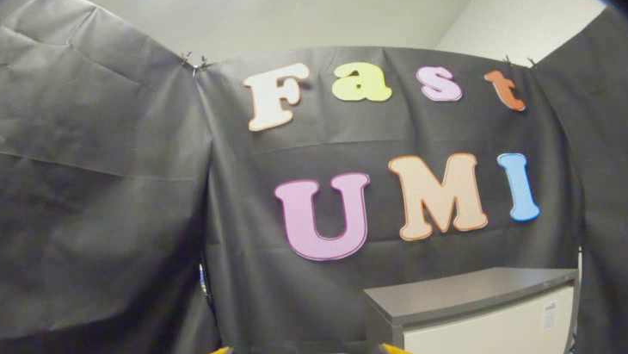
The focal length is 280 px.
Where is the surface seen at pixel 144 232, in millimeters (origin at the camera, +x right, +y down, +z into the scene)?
(-396, 127, 560)

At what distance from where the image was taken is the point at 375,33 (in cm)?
190.9

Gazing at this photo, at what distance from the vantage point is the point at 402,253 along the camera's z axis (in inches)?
31.93

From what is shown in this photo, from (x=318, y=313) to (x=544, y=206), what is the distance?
94.2 centimetres

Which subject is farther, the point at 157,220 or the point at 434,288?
the point at 157,220

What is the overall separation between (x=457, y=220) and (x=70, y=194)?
3.355 feet

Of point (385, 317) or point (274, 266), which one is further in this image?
point (274, 266)

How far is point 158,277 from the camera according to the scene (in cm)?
56.8

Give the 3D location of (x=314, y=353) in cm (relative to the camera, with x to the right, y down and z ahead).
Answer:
(0.3, 62.5, 71.6)

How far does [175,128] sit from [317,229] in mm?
591

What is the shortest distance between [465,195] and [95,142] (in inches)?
41.24

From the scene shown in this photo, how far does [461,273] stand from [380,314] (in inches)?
21.86

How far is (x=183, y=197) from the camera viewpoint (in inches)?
28.70

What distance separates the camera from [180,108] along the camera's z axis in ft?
2.928

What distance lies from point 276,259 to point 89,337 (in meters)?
0.611

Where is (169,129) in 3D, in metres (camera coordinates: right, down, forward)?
(-0.443, -0.191, 0.796)

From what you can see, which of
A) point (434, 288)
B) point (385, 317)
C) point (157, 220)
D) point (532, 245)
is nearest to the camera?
point (385, 317)

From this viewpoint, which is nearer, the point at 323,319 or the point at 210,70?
the point at 323,319

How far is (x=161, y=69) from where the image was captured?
2.730 ft

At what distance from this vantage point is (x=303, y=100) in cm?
100.2

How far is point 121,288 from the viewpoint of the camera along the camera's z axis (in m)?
0.446

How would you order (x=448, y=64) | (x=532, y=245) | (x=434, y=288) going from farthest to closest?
(x=448, y=64) > (x=532, y=245) > (x=434, y=288)

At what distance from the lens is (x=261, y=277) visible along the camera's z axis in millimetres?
816
